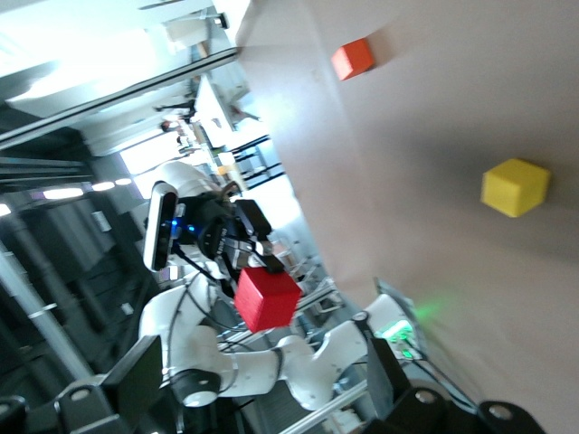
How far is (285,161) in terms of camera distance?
1511 millimetres

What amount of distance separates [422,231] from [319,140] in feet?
1.449

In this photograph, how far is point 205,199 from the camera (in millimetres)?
500

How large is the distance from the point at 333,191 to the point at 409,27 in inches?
25.35

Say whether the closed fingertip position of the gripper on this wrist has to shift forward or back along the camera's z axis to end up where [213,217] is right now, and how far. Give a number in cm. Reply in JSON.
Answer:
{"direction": "forward", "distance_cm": 30.9}

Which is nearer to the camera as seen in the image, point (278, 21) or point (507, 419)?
point (507, 419)

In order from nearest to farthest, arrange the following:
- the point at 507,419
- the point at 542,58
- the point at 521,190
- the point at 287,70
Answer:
the point at 507,419
the point at 542,58
the point at 521,190
the point at 287,70

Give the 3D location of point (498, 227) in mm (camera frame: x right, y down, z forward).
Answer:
(318, 14, 534)

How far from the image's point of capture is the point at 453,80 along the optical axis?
48.8 centimetres

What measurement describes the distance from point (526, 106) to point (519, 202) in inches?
4.44

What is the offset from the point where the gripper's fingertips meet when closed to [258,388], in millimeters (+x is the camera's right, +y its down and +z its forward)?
(-84, 422, 824)

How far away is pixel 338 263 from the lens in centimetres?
144.7

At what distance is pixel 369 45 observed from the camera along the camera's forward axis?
0.625 m

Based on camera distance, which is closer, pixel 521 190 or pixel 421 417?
pixel 421 417

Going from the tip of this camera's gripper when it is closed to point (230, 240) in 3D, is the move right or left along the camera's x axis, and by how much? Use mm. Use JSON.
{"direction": "left", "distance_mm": 73}

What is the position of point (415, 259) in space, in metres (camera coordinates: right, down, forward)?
(0.292, 0.098, 0.824)

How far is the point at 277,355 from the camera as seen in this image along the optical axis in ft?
3.413

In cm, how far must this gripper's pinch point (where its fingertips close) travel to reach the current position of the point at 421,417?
8.3

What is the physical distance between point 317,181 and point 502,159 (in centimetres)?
79.5

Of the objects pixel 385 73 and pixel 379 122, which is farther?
pixel 379 122

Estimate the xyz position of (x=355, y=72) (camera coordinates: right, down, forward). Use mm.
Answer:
(118, -269, 644)

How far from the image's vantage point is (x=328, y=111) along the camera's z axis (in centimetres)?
89.9

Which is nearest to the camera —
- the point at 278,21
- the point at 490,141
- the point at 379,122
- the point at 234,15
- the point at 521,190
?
the point at 521,190

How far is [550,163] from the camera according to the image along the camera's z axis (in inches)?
16.21

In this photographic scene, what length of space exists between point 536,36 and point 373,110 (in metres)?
0.359

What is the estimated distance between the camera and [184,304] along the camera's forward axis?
0.701 meters

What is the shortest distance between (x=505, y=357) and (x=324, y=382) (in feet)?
1.685
